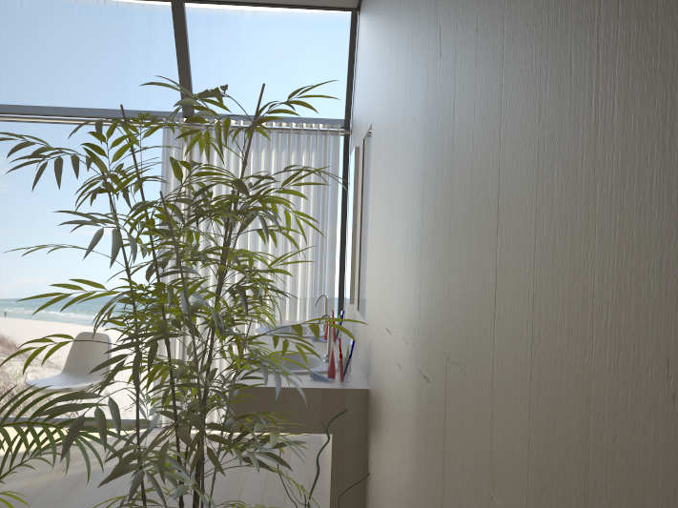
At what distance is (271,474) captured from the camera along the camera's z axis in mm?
4813

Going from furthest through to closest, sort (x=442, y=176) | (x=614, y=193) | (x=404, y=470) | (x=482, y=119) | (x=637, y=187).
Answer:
1. (x=404, y=470)
2. (x=442, y=176)
3. (x=482, y=119)
4. (x=614, y=193)
5. (x=637, y=187)

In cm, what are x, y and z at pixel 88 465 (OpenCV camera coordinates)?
(-59, 50, 205)

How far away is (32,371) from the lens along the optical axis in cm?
1556

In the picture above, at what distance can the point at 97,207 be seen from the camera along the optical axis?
15768 mm

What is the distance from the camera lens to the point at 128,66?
15803mm

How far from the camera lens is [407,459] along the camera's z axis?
6.35ft

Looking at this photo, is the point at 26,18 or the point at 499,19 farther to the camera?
the point at 26,18

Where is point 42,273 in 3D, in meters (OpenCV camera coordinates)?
(-5.36, 0.34, 15.55)

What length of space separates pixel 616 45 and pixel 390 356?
6.03 feet

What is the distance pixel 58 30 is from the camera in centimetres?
1546

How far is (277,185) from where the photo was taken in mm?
5697

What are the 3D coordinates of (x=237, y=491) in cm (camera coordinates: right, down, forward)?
(-53, 124, 449)

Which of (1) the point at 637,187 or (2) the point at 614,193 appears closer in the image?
(1) the point at 637,187

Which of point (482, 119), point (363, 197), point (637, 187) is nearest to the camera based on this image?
point (637, 187)

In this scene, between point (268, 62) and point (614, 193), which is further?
point (268, 62)

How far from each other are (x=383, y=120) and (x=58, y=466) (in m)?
3.07

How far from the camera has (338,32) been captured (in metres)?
15.8

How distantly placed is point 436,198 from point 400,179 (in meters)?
0.72

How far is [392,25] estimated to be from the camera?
272 cm

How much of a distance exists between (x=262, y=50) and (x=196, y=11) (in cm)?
144

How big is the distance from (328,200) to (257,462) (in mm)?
3857

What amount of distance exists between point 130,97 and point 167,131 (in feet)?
35.1
